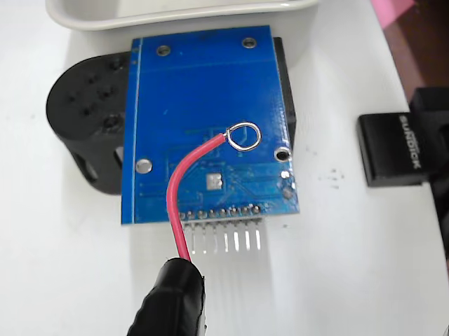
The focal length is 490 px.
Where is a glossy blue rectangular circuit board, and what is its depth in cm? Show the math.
Position in the image: (211, 84)
Opposite edges: (125, 132), (285, 118)
Span in the image = sqrt((285 - 125)^2 + (132 - 118)^2) = 161 px
Real span ≈ 8.7 cm
Depth = focal length * real span / span in the image = 490 * 8.7 / 161 = 26.5 cm
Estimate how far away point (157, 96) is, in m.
0.268
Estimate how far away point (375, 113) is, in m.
0.343
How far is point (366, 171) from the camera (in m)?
0.314
